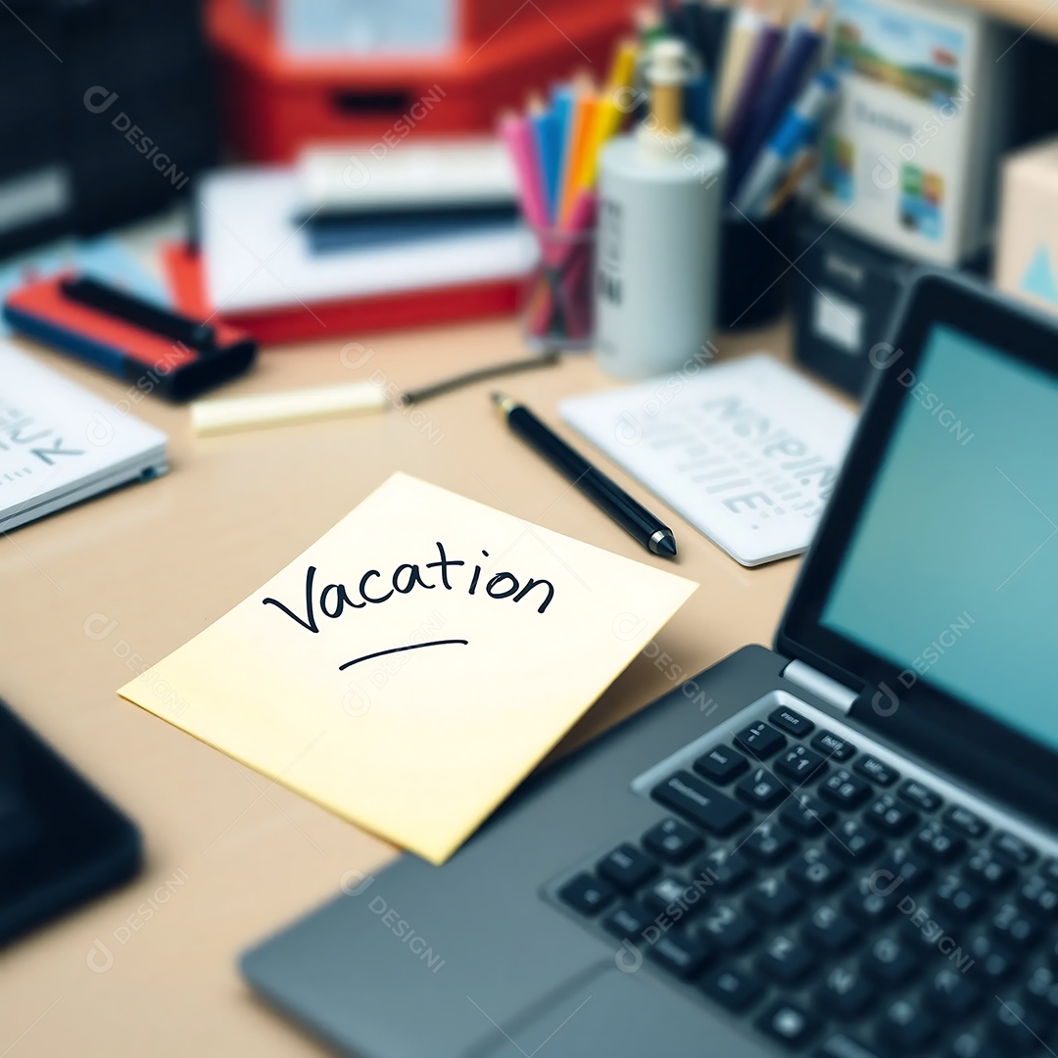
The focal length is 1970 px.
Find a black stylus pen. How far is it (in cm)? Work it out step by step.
Location: (590, 478)
Edge pixels: (492, 396), (674, 554)
Size in the image = √((674 − 492)² + (554 − 396)²) = 241 px
Real size ≈ 6.0 cm
Depth = focal length × real size / size in the image = 1970 × 6.0 / 241 = 49.0 cm
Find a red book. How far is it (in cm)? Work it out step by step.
Location: (340, 309)
Edge pixels: (174, 300), (511, 312)
Size in the image = √((511 − 174)² + (312 − 300)²) = 337 px
Real size ≈ 9.7 cm
Depth = focal length × real size / size in the image = 1970 × 9.7 / 337 = 56.7 cm
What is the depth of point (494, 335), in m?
0.564
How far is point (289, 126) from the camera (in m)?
0.642
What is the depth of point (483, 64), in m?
0.623
